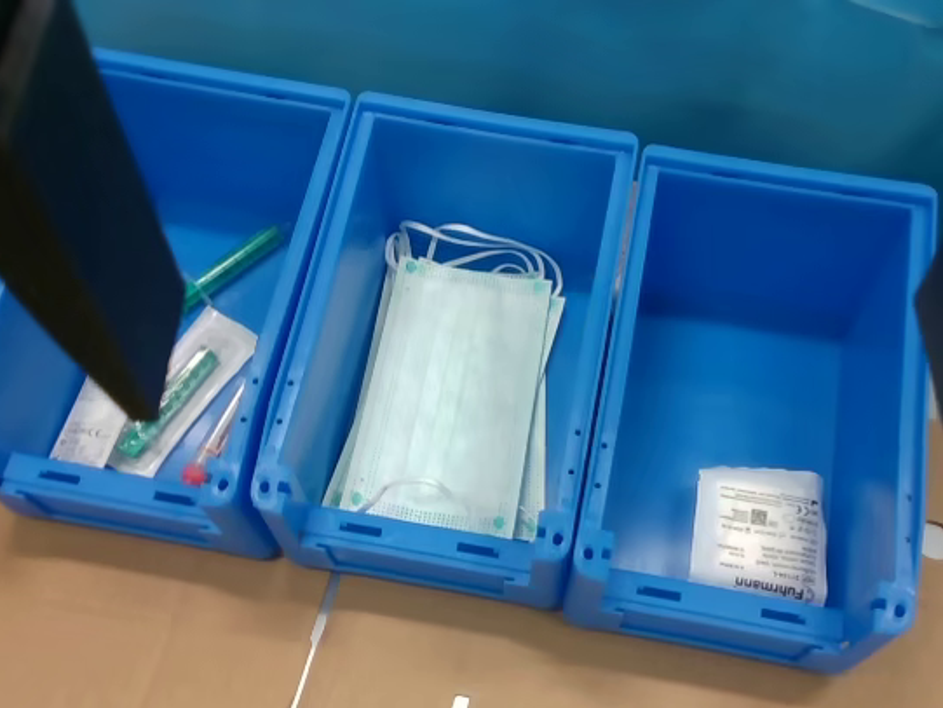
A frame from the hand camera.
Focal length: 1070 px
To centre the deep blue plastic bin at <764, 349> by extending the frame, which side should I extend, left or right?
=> Right.
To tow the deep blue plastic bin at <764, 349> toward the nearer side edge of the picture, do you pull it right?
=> Yes.
